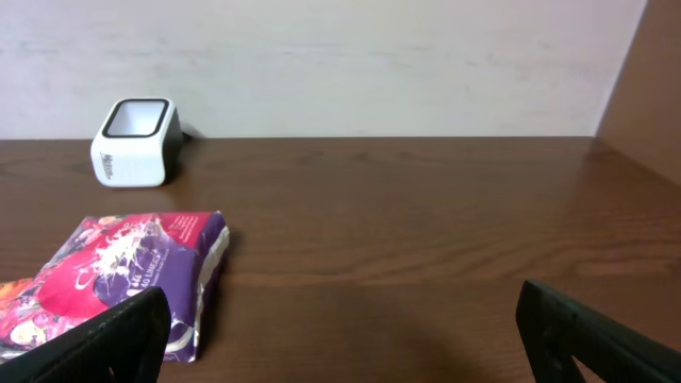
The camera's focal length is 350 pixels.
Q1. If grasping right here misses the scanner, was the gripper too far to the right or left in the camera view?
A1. Right

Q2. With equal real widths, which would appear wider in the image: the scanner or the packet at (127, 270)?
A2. The packet

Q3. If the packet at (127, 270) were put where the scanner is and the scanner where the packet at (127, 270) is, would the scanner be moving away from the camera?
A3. No

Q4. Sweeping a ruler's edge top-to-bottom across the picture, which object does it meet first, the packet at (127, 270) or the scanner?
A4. The scanner

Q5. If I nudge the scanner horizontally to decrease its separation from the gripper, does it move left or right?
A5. Right

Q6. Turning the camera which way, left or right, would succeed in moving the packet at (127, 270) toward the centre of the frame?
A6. Left

